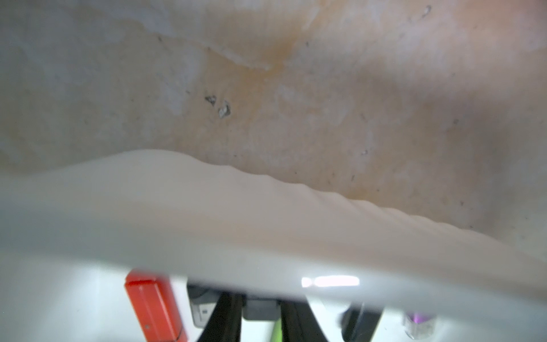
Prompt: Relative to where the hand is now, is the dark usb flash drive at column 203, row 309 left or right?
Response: Left

